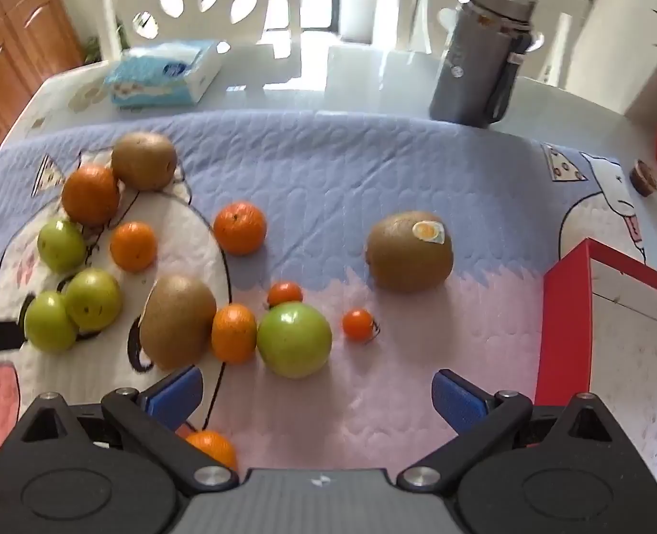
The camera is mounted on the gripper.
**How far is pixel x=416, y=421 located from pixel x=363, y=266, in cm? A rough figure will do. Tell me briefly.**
Around 12 centimeters, point to point.

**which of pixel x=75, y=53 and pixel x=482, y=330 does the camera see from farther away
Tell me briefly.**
Looks like pixel x=75, y=53.

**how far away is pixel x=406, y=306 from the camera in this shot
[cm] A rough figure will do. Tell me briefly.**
The camera is 26 centimeters from pixel x=406, y=306.

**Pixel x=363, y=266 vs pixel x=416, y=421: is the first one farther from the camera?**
yes

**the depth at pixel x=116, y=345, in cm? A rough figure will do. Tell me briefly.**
It's about 24 centimeters away.

